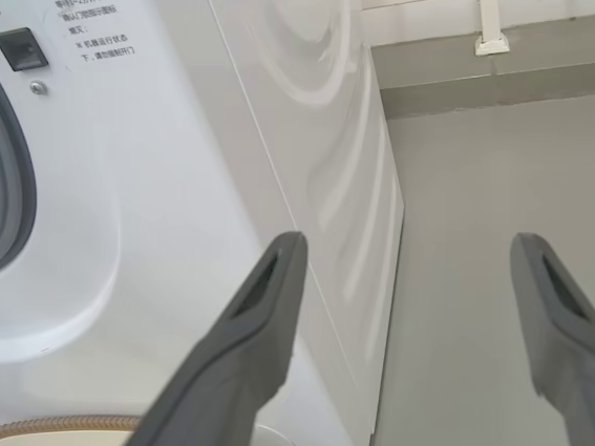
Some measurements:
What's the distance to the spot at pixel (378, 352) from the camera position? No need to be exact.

62cm

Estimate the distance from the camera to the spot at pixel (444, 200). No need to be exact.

87cm

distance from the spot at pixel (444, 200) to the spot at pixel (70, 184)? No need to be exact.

64cm

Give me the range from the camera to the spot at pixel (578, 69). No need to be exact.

98cm

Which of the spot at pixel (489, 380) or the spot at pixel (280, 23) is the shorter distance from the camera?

the spot at pixel (280, 23)

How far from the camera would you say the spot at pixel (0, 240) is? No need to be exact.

43cm

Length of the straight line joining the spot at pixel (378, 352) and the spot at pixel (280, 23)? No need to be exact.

40cm

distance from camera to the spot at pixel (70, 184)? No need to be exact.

37cm

